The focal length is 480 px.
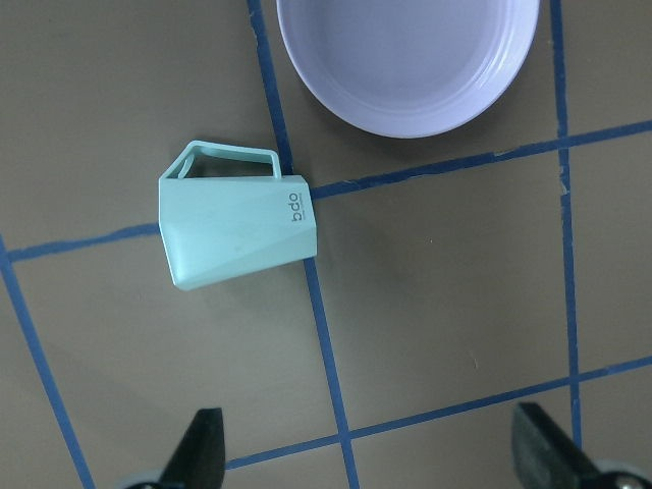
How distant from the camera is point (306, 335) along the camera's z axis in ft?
1.481

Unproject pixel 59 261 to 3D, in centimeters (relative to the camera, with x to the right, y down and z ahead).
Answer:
(-23.4, 1.5, 40.4)

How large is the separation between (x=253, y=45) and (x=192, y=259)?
0.567 ft

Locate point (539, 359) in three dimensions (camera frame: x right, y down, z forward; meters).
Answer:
(0.210, 0.119, 0.489)

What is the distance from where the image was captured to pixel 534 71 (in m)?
0.402

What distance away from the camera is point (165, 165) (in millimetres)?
390

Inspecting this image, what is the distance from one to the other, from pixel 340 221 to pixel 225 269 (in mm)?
118

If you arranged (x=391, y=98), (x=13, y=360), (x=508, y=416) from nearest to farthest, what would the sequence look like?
(x=391, y=98), (x=13, y=360), (x=508, y=416)

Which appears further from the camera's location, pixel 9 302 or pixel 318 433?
pixel 318 433

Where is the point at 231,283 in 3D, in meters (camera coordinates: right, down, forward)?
(-0.092, 0.036, 0.427)

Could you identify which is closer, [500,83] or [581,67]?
[500,83]

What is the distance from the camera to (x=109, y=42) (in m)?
0.358

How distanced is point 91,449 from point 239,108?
0.357m

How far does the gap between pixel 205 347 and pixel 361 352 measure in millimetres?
148

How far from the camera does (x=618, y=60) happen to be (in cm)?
40.7

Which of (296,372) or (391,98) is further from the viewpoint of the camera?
(296,372)

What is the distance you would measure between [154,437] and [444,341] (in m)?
0.300

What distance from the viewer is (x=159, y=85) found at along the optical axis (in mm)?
372

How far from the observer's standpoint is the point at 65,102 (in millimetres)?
367

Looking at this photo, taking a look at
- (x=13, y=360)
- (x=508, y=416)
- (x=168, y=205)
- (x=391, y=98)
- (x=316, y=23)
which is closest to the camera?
(x=168, y=205)

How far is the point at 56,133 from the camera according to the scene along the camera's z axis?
0.373 m

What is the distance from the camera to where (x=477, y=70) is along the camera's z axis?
38.7 cm

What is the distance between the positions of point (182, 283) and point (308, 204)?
108 mm
